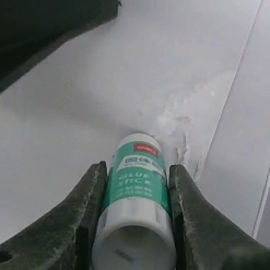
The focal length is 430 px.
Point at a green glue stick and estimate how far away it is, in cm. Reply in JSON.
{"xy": [135, 221], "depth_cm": 9.9}
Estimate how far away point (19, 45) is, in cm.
11.5
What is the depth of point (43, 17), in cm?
12.0
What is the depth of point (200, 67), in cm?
16.1
